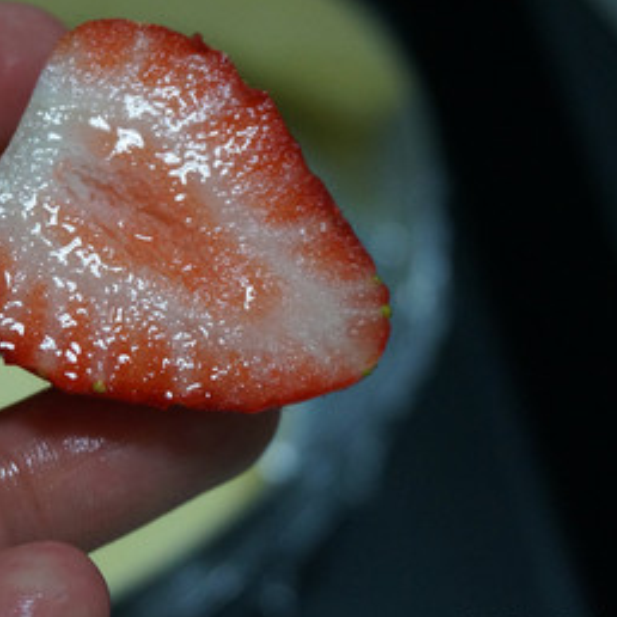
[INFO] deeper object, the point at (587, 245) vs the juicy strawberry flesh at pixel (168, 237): the point at (587, 245)
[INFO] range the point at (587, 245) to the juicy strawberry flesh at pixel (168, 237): 0.10 m
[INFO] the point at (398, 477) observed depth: 0.26 m
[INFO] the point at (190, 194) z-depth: 0.19 m
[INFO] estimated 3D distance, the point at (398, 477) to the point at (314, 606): 0.02 m
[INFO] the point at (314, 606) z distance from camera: 0.25 m
